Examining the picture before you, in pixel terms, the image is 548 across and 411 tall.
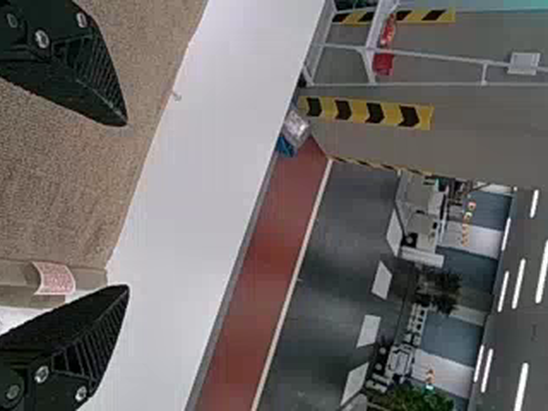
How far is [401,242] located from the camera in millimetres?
8614

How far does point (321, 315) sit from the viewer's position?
3.898m

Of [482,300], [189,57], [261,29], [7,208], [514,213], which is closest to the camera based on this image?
[7,208]

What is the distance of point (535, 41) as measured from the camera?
73.38 inches

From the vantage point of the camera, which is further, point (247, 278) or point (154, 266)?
point (247, 278)

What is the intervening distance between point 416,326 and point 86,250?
14541mm

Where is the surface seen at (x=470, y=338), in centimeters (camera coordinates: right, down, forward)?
(664.9, 450.9, 1263.7)

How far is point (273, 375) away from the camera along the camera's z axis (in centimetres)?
297.7

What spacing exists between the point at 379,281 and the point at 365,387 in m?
2.573

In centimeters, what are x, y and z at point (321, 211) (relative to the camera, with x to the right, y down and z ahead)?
(40.1, 5.1, 320.0)

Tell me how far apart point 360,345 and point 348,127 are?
5177 millimetres

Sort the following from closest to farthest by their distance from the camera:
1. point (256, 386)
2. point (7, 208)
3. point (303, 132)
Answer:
point (7, 208) → point (303, 132) → point (256, 386)

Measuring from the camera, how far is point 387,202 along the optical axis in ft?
19.681

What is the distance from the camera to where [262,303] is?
2.526 m

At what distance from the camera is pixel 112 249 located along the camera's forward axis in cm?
29.0

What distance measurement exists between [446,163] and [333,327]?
108.30 inches

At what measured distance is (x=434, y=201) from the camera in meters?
7.714

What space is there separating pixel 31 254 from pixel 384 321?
355.58 inches

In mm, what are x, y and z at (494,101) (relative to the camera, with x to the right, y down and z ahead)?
(1093, -515, 1847)

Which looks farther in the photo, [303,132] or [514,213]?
[514,213]

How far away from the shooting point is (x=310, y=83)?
7.412 ft

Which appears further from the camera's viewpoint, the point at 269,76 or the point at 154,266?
the point at 269,76

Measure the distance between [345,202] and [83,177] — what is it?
3663 mm
